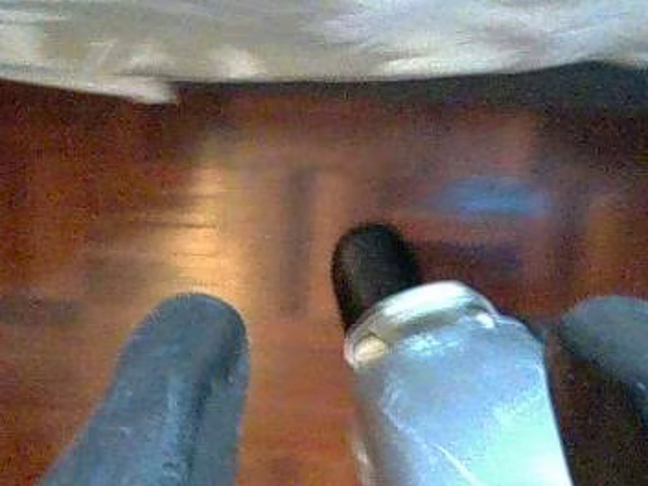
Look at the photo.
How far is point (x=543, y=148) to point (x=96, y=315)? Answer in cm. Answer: 42.1 centimetres.
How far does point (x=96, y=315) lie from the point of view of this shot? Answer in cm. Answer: 67.5 centimetres.
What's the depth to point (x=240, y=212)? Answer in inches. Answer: 25.6 inches.
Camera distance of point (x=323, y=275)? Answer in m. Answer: 0.649 metres.
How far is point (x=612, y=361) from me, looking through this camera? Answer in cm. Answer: 8.1 centimetres.
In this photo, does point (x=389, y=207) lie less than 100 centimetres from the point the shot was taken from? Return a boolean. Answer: True
